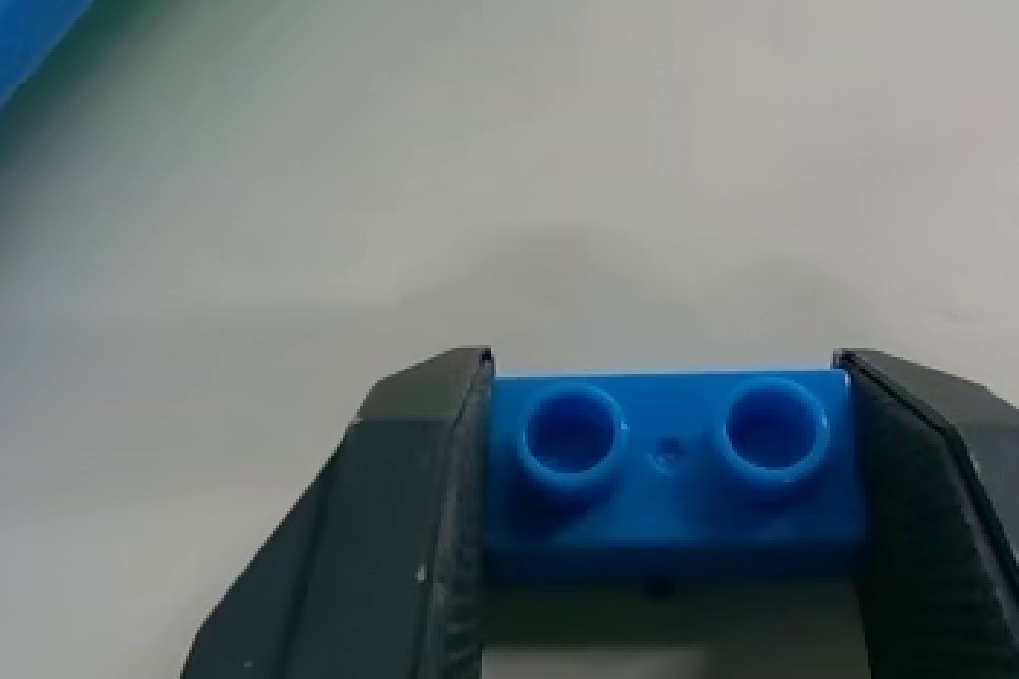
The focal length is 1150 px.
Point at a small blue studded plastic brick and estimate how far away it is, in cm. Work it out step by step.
Pixel: (672, 471)
Edges: (490, 481), (859, 474)
Apparent size = √((859 - 490)² + (481 - 474)²) = 369 px
True size ≈ 3.2 cm
Depth = focal length · true size / apparent size = 1150 · 3.2 / 369 = 10.0 cm
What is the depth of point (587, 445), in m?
0.096
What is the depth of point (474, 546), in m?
0.095
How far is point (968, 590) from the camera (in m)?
0.073
